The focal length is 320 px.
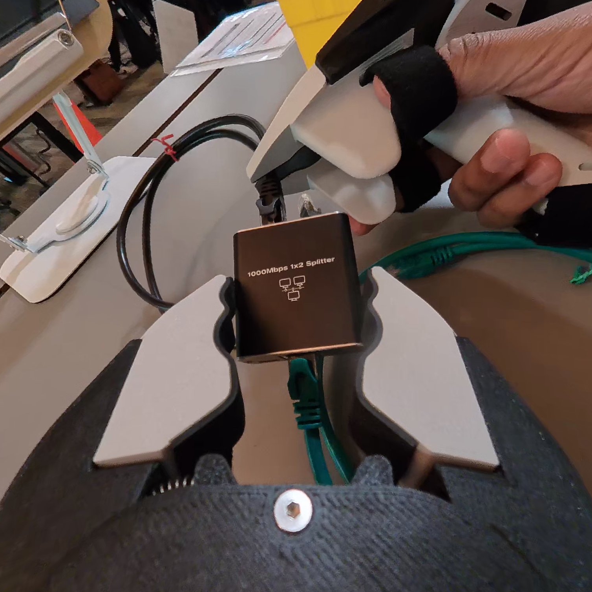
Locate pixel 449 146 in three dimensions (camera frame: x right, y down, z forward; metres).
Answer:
(0.072, -0.070, 0.147)

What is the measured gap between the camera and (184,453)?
6.5 centimetres

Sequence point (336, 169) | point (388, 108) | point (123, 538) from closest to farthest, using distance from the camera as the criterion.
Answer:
point (123, 538) < point (388, 108) < point (336, 169)

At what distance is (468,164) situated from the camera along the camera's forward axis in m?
0.138

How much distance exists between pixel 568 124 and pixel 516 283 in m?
0.073

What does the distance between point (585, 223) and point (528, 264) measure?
0.147ft

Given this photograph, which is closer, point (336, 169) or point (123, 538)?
point (123, 538)

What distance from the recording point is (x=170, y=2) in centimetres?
210.5

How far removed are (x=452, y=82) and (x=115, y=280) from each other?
1.013ft

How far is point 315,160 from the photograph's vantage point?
17.1 cm

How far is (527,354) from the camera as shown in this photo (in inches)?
5.74

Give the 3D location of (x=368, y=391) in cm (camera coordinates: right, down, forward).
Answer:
(1.7, 2.2, 7.4)

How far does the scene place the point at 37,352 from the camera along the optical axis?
0.960 ft

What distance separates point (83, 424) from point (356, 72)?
6.23 inches

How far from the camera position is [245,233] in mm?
138

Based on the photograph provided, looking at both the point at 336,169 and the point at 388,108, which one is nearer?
the point at 388,108

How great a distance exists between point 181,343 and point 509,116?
0.157 metres

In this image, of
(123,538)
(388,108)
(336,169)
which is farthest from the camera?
(336,169)

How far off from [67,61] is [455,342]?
388 mm

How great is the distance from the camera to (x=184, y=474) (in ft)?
0.220

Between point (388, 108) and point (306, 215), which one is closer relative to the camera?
point (388, 108)

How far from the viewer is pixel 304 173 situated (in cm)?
17.5

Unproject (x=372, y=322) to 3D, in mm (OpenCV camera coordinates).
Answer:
(24, 8, 98)
